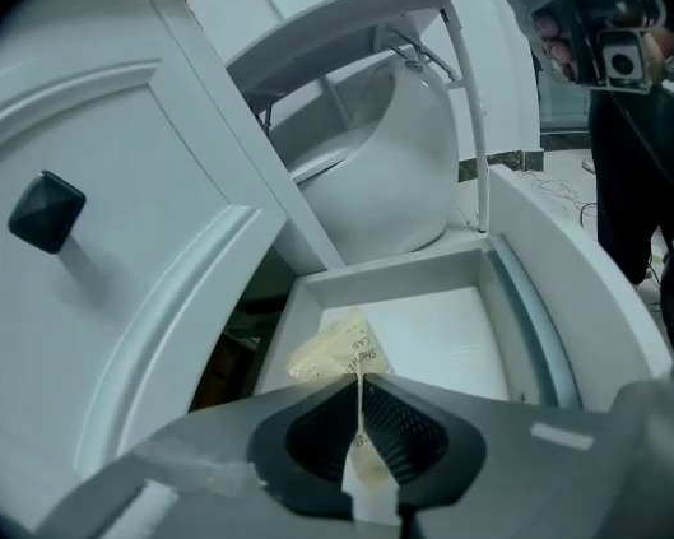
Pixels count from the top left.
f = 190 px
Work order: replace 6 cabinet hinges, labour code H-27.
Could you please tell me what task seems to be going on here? Handling a packet at an open drawer
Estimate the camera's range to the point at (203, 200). 0.107 metres
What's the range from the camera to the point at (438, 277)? 0.200 metres
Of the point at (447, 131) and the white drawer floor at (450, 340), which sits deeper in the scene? the point at (447, 131)
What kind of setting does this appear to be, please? A bathroom
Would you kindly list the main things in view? Gripper, shower cap packet, open drawer, cabinet door with dark knob, toilet, person
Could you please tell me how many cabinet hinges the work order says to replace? The work order says to replace 6 cabinet hinges.
